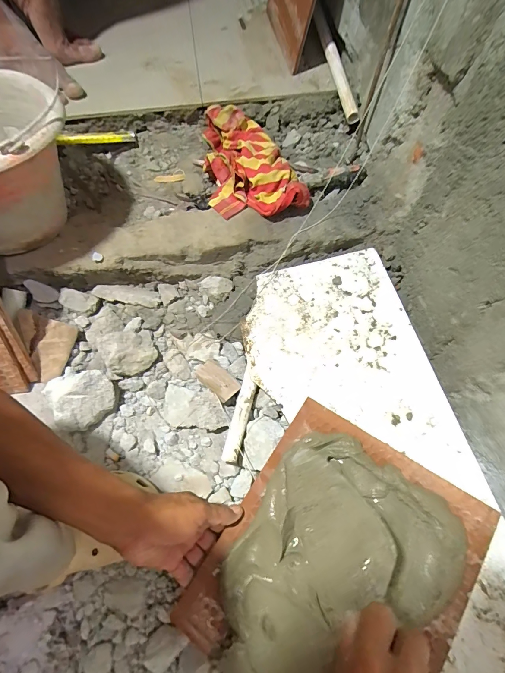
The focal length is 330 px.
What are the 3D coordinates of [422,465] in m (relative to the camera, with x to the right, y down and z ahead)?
(0.211, 0.160, 0.406)

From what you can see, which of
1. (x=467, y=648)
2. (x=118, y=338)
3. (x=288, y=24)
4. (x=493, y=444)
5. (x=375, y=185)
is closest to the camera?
(x=467, y=648)

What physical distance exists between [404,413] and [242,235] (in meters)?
0.358

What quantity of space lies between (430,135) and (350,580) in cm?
53.1

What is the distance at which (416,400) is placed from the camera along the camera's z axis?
0.442m

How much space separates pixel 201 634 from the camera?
359 millimetres

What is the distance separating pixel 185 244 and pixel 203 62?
36.8cm

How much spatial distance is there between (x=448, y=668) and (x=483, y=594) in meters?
0.080

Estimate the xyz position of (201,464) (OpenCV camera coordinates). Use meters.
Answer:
(-0.074, 0.186, 0.478)

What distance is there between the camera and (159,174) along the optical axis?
61.8 cm

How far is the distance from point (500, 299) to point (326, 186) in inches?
13.05

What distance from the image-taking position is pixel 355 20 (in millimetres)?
551

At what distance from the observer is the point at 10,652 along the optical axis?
405mm

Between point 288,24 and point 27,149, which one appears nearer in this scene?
point 27,149

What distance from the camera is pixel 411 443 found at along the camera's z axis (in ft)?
1.376

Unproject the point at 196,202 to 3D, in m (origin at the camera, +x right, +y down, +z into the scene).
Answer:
(-0.100, -0.239, 0.588)

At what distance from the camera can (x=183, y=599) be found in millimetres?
376

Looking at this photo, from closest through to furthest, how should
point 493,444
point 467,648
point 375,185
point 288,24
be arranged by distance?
point 467,648 → point 493,444 → point 375,185 → point 288,24

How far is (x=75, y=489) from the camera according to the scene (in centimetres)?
31.5

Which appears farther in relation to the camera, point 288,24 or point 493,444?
point 288,24

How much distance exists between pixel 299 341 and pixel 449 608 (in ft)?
1.124

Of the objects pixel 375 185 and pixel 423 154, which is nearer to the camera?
pixel 423 154

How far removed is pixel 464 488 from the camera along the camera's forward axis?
388 millimetres
